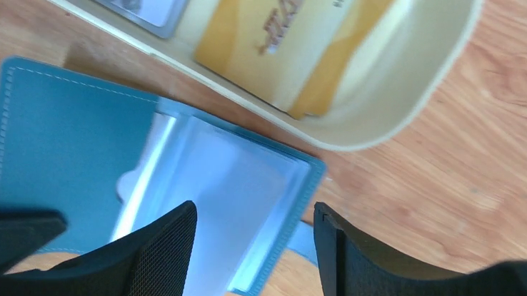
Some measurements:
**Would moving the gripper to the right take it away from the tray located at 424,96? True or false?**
False.

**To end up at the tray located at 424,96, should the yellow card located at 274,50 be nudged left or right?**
Right.

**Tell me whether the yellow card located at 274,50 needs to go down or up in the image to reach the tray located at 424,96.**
Down.

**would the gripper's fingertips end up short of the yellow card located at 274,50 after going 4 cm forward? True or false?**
True.

